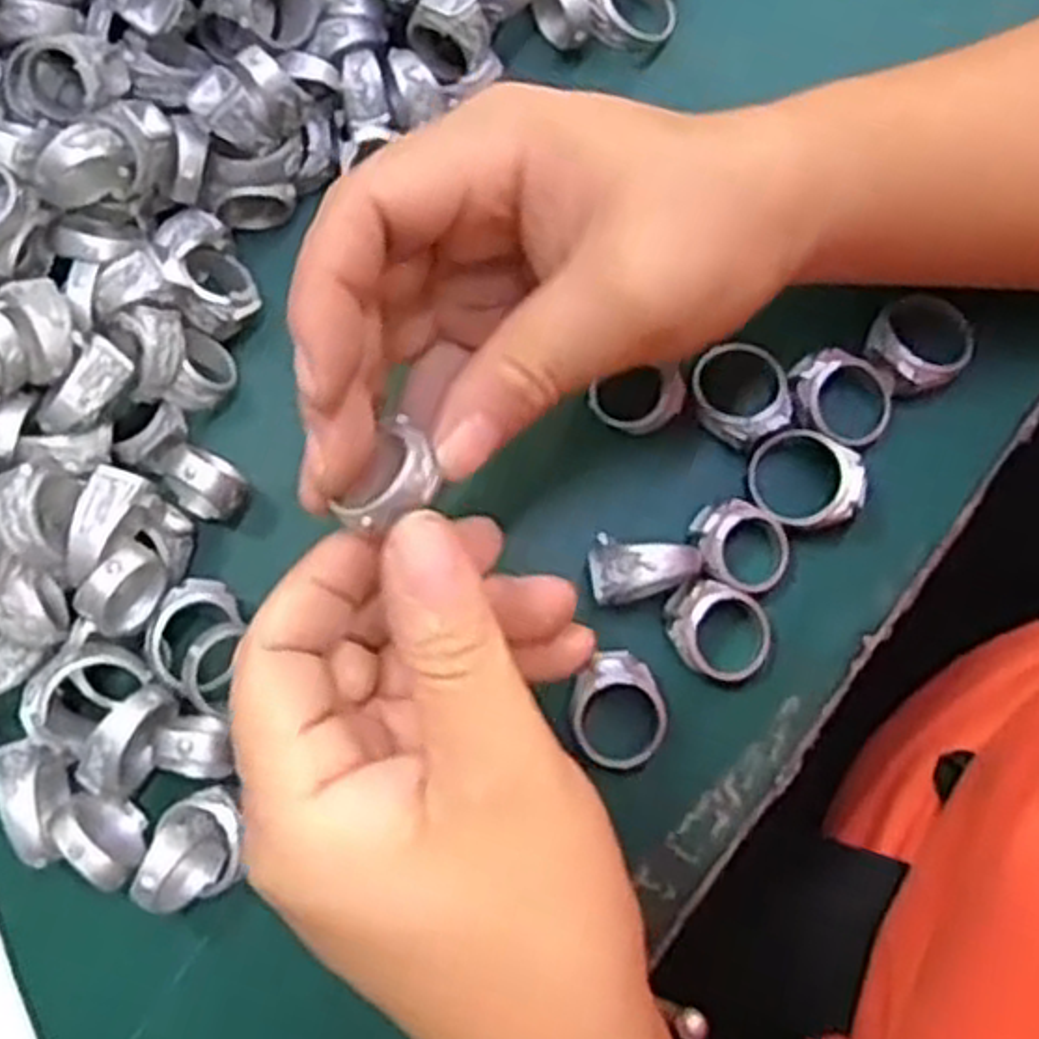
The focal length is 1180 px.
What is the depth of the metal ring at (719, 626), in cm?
30.7
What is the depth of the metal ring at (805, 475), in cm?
31.7
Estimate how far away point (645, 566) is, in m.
0.298
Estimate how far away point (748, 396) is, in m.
0.318
